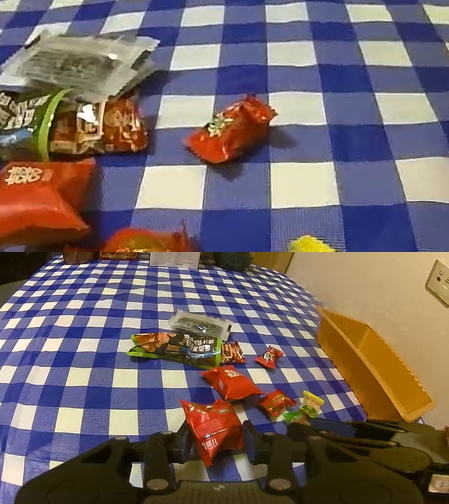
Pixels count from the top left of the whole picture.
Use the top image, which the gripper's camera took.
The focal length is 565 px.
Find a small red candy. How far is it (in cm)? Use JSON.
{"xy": [230, 129], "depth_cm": 23.8}
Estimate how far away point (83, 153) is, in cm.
25.8
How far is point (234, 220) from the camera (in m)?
0.22
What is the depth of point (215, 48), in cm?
32.1
